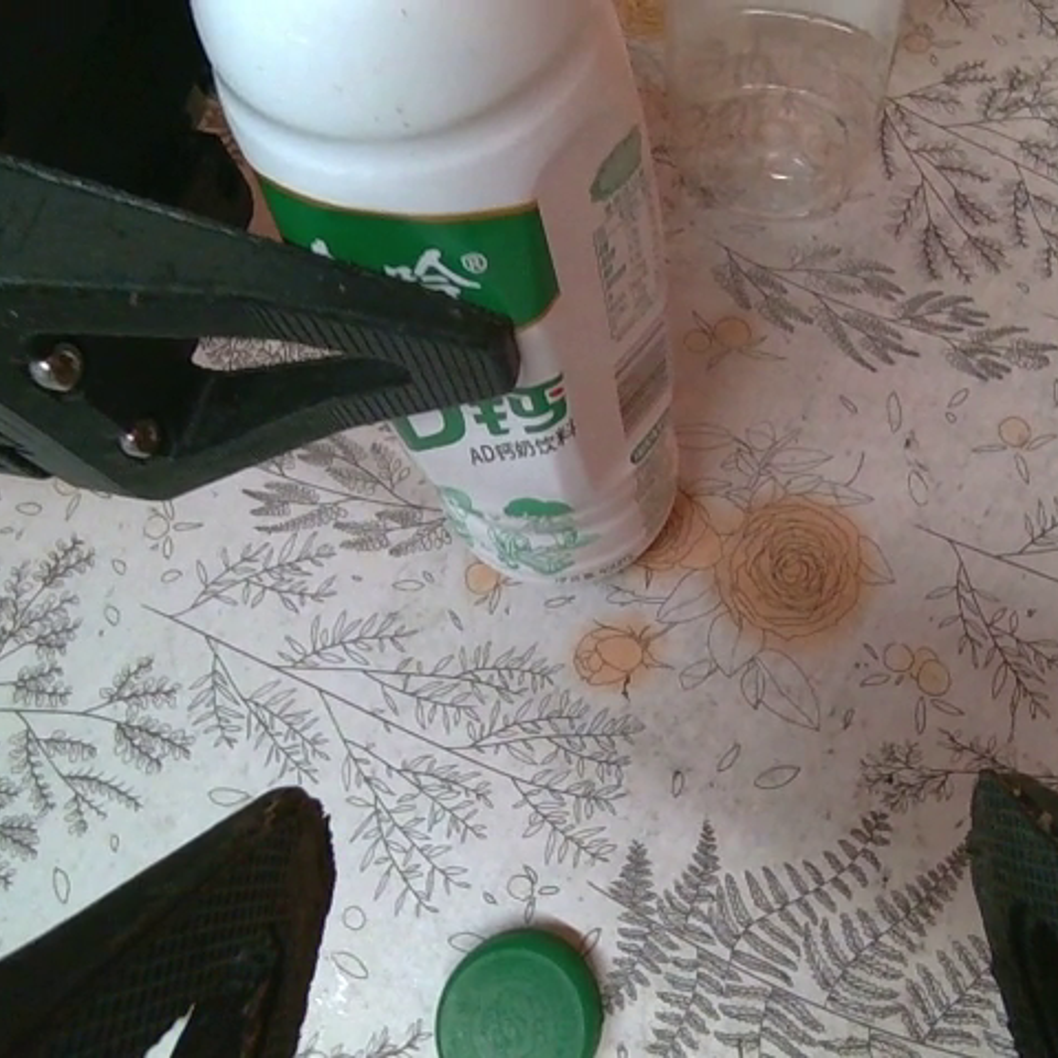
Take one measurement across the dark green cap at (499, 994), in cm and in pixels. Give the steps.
True span ~ 3.8 cm
Endpoints: (444, 994), (598, 994)
Span in the image = 598 - 444 = 154 px
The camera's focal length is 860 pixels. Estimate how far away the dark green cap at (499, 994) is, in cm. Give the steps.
Depth = focal length * true span / span in the image = 860 * 3.8 / 154 = 21.2 cm
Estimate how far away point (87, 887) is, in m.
0.233
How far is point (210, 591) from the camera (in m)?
0.257
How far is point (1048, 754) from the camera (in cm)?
22.2
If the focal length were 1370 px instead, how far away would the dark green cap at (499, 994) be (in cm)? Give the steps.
Depth = focal length * true span / span in the image = 1370 * 3.8 / 154 = 33.8 cm
